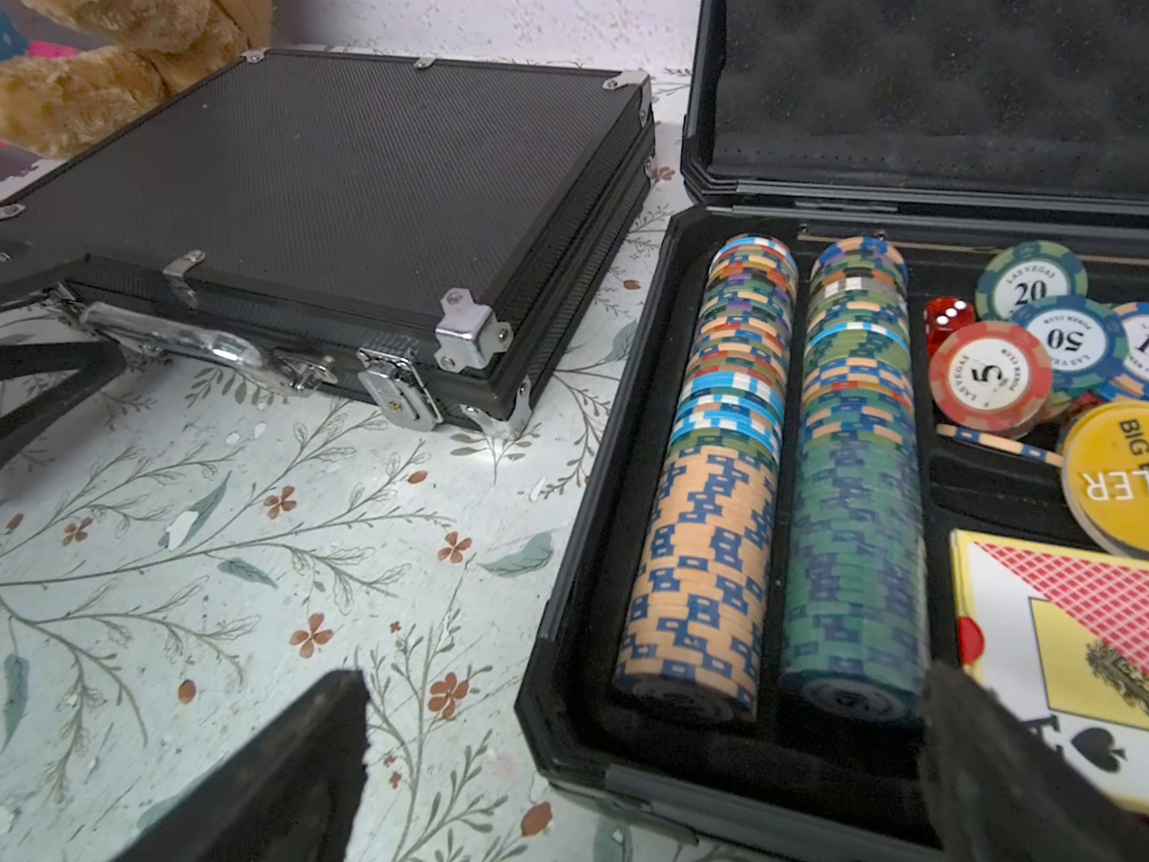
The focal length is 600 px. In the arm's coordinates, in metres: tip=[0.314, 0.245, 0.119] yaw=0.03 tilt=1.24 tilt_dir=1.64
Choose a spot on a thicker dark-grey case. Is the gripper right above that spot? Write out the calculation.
Thicker dark-grey case: at (566, 677)
Spot straight below the gripper: (681, 792)
Error right in the image: about -0.030 m
Error up in the image: about 0.026 m
Image right, in the arm's axes = (cos(yaw), sin(yaw)) = (cos(0.03), sin(0.03)) = (1.000, 0.030)
Image up, in the arm's axes = (-sin(yaw), cos(yaw)) = (-0.030, 1.000)
Move = error right * image right + error up * image up = -0.030 * (1.000, 0.030) + 0.026 * (-0.030, 1.000) = (-0.031, 0.025) m
Target = tip + move = (0.314, 0.245) + (-0.031, 0.025) = (0.283, 0.270) m
Distance to move = sqrt((-0.031)^2 + 0.025^2) = 0.040 m
Lined up (within 0.02 m)? 0.040 >= 0.02, so no
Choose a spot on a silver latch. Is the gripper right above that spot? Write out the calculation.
Silver latch: at (396, 387)
Spot straight below the gripper: (681, 792)
Error right in the image: about -0.114 m
Error up in the image: about 0.136 m
Image right, in the arm's axes = (cos(yaw), sin(yaw)) = (cos(0.03), sin(0.03)) = (1.000, 0.030)
Image up, in the arm's axes = (-sin(yaw), cos(yaw)) = (-0.030, 1.000)
Move = error right * image right + error up * image up = -0.114 * (1.000, 0.030) + 0.136 * (-0.030, 1.000) = (-0.118, 0.133) m
Target = tip + move = (0.314, 0.245) + (-0.118, 0.133) = (0.196, 0.378) m
Distance to move = sqrt((-0.118)^2 + 0.133^2) = 0.178 m
Lined up (within 0.02 m)? 0.178 >= 0.02, so no
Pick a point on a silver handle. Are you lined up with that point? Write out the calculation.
Silver handle: at (171, 332)
Spot straight below the gripper: (681, 792)
Error right in the image: about -0.230 m
Error up in the image: about 0.173 m
Image right, in the arm's axes = (cos(yaw), sin(yaw)) = (cos(0.03), sin(0.03)) = (1.000, 0.030)
Image up, in the arm's axes = (-sin(yaw), cos(yaw)) = (-0.030, 1.000)
Move = error right * image right + error up * image up = -0.230 * (1.000, 0.030) + 0.173 * (-0.030, 1.000) = (-0.235, 0.166) m
Target = tip + move = (0.314, 0.245) + (-0.235, 0.166) = (0.079, 0.411) m
Distance to move = sqrt((-0.235)^2 + 0.166^2) = 0.288 m
Lined up (within 0.02 m)? 0.288 >= 0.02, so no
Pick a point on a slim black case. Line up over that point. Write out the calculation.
Slim black case: at (338, 169)
Spot straight below the gripper: (681, 792)
Error right in the image: about -0.165 m
Error up in the image: about 0.251 m
Image right, in the arm's axes = (cos(yaw), sin(yaw)) = (cos(0.03), sin(0.03)) = (1.000, 0.030)
Image up, in the arm's axes = (-sin(yaw), cos(yaw)) = (-0.030, 1.000)
Move = error right * image right + error up * image up = -0.165 * (1.000, 0.030) + 0.251 * (-0.030, 1.000) = (-0.173, 0.246) m
Target = tip + move = (0.314, 0.245) + (-0.173, 0.246) = (0.141, 0.491) m
Distance to move = sqrt((-0.173)^2 + 0.246^2) = 0.301 m
Already lined up (within 0.02 m)? 0.301 >= 0.02, so no
